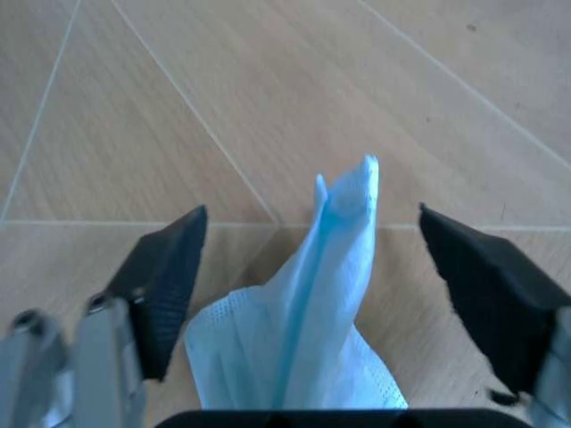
Tell me if the spot at pixel (308, 109) is beyond 3.2 inches from the camera.
(a) No
(b) Yes
=> b
Need depth of the spot at pixel (48, 285) from the camera.
(a) 7 inches
(b) 13 inches
=> a
Nearer to camera: the spot at pixel (154, 398), or the spot at pixel (304, 91)?
(a) the spot at pixel (154, 398)
(b) the spot at pixel (304, 91)
=> a
From the viewpoint of this shot, is the spot at pixel (169, 159) under 5 inches away?
(a) Yes
(b) No
=> b
How much distance lies between the spot at pixel (440, 137) and the spot at pixel (48, 285), point to point?
(a) 5 inches
(b) 10 inches
(c) 22 inches
(d) 48 inches
=> b
Depth to the spot at pixel (380, 120), please.
(a) 7 inches
(b) 13 inches
=> a
